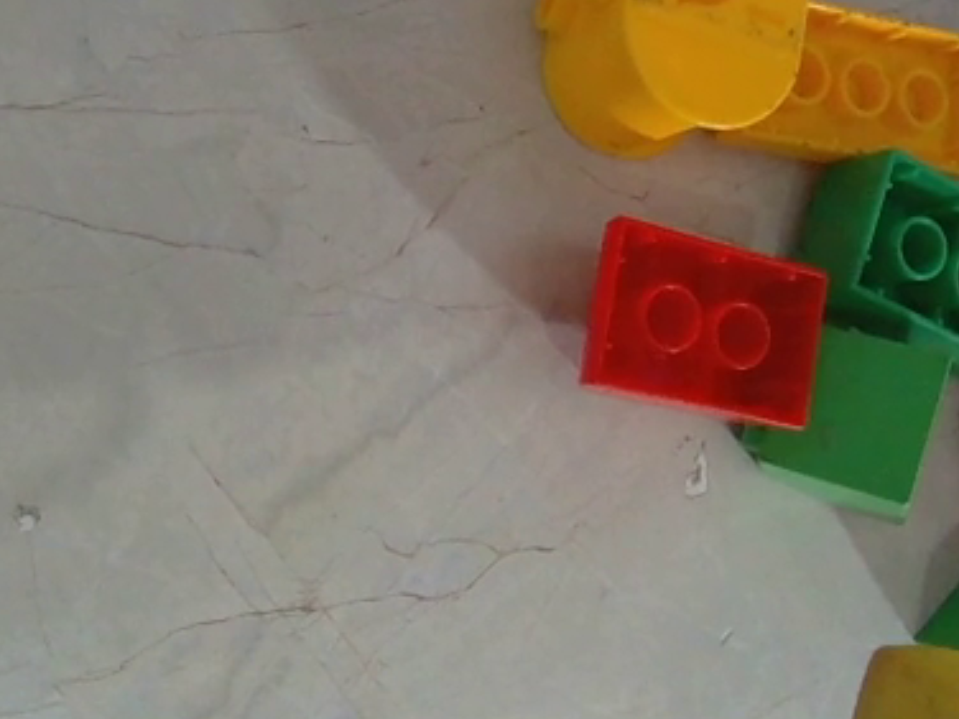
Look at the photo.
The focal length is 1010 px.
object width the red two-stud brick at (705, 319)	32 mm.
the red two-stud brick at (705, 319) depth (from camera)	192 mm.
